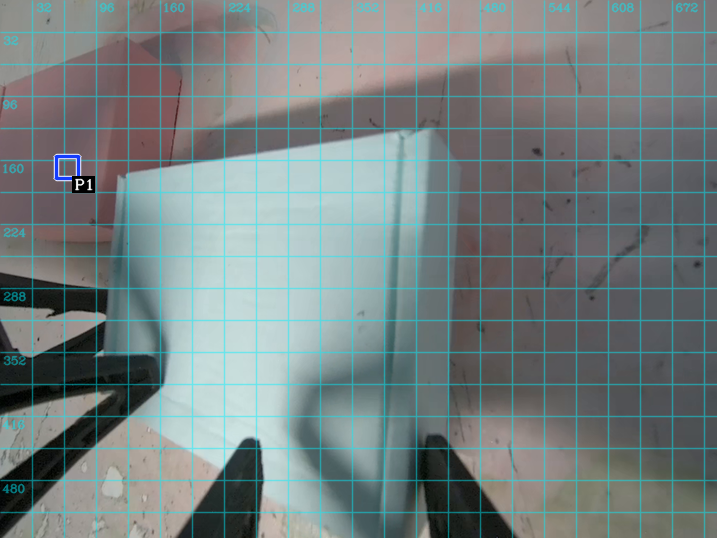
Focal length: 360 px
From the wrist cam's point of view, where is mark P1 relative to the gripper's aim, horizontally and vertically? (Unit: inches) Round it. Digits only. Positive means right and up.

(-6, 1)

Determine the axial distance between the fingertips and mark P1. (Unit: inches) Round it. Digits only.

6

